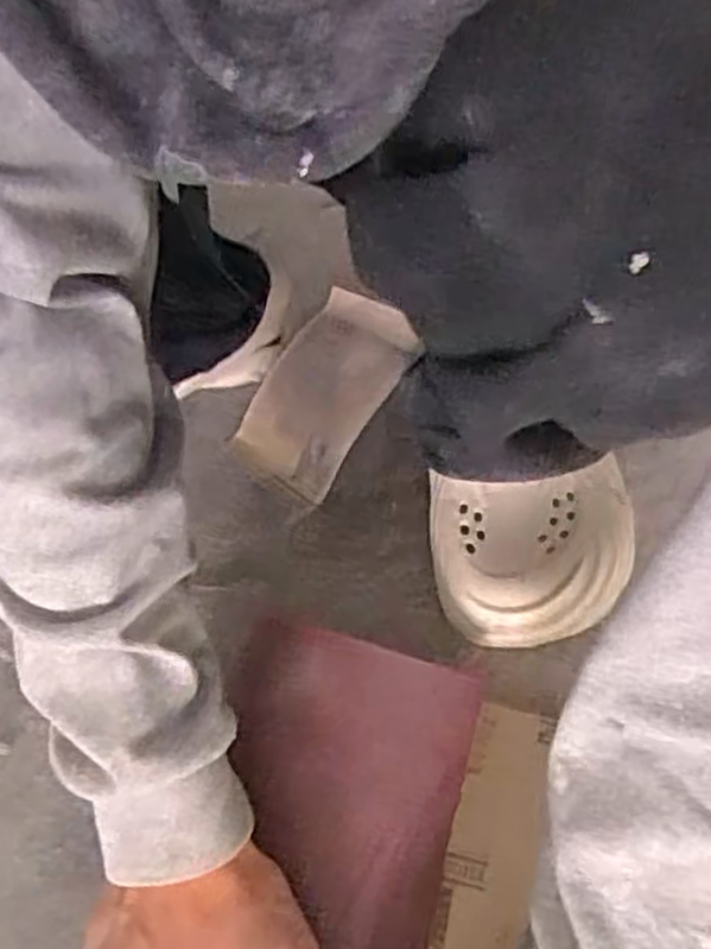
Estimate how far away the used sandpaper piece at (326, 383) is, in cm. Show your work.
Edges: (381, 301), (265, 479)
Physical span ~ 13.4 cm
Span in the image = sqrt((381 - 265)**2 + (479 - 301)**2) = 212 px
Focal length ~ 900 px
Distance = focal length * physical span / span in the image = 900 * 13.4 / 212 = 56.9 cm
